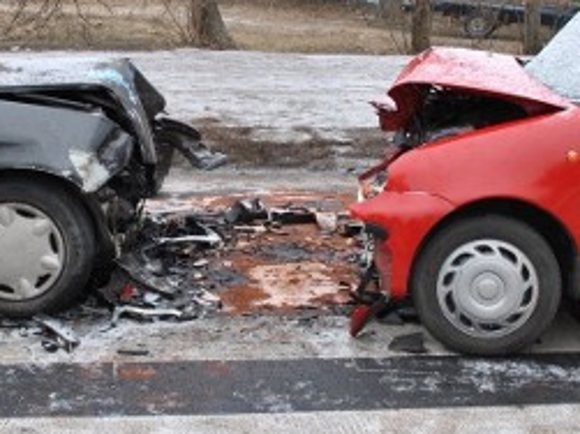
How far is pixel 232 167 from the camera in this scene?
8.85 metres

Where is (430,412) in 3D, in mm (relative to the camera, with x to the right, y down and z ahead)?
(519, 724, 4243)

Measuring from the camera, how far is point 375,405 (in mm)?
4283

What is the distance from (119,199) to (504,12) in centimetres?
2898

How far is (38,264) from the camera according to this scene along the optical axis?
4.97 m

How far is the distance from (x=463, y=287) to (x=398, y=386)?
0.55 metres

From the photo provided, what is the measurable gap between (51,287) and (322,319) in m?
1.26

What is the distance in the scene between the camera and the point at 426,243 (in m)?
4.78

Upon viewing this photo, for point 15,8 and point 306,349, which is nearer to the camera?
point 306,349

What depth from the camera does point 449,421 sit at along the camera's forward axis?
13.7ft

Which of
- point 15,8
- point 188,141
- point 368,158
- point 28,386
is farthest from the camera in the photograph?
point 15,8

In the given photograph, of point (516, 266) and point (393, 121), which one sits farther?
point (393, 121)

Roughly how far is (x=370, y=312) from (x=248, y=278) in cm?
94

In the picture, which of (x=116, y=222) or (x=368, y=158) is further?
(x=368, y=158)

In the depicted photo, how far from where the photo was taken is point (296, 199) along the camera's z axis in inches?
301

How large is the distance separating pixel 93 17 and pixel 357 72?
36.2 ft

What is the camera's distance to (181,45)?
1919cm

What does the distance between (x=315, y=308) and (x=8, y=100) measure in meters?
1.77

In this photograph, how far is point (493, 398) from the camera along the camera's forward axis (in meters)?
4.41

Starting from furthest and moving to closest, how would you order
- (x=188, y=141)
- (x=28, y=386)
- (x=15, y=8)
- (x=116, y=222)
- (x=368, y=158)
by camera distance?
(x=15, y=8) → (x=368, y=158) → (x=188, y=141) → (x=116, y=222) → (x=28, y=386)

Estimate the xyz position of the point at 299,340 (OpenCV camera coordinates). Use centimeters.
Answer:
(4, 54, 493)

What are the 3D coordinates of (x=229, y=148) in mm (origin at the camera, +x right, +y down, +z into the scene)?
(-509, -576, 9279)

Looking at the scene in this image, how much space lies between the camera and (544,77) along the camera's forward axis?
5357 mm
